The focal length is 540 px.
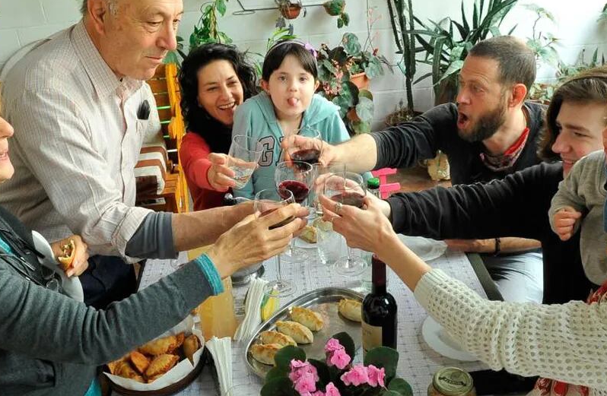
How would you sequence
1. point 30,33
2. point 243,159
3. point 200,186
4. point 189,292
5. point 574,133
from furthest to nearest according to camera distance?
point 30,33 → point 200,186 → point 243,159 → point 574,133 → point 189,292

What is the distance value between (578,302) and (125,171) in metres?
1.53

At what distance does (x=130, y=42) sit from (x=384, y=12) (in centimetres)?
277

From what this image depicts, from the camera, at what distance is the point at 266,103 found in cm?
241

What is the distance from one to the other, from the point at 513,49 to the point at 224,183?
127cm

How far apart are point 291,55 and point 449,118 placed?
743 millimetres

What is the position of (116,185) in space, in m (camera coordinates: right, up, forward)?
(-0.66, 0.05, 1.90)

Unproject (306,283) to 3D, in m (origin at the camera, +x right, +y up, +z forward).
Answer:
(0.01, -0.25, 1.59)

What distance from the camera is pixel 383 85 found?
171 inches

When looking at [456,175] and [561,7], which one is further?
[561,7]

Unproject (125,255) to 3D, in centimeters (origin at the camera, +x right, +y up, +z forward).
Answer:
(-54, -17, 165)

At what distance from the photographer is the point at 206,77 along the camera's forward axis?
2405 millimetres

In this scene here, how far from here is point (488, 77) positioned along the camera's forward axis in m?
2.13

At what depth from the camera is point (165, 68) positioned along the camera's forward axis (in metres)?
3.20

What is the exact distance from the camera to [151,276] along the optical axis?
1.69 m

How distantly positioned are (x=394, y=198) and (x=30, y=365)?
108 cm

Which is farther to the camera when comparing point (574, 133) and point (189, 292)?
point (574, 133)

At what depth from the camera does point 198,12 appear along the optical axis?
12.8 feet

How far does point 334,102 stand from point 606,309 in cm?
320

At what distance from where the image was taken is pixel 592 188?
1.41 m

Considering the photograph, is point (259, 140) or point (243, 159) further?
point (259, 140)

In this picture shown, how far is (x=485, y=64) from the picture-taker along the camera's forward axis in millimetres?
2130

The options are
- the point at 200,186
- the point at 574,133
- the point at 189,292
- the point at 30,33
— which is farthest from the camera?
the point at 30,33
